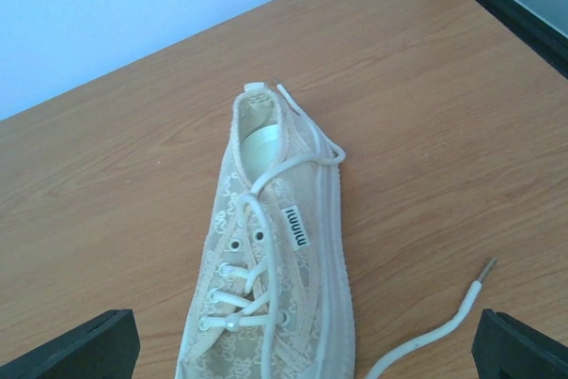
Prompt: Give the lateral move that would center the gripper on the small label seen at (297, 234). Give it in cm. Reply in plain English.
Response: Roughly 0.5 centimetres left for the small label seen at (297, 234).

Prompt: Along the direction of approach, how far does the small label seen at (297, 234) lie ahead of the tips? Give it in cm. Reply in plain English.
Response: Close to 11.0 centimetres.

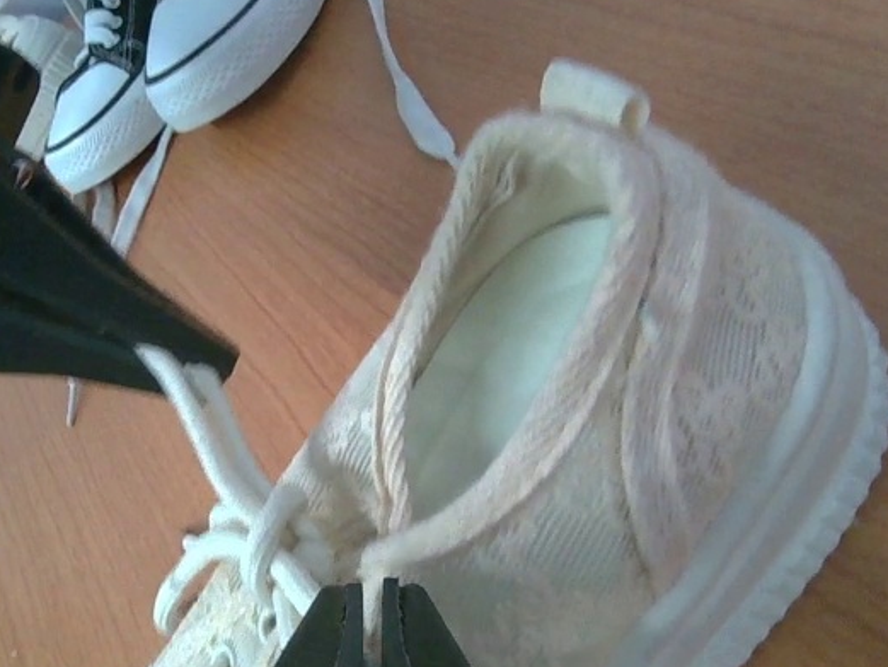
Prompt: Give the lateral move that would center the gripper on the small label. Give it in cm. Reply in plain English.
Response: Roughly 2.6 centimetres right for the small label.

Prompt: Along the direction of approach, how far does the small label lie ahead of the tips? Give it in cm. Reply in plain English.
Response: Close to 2.6 centimetres.

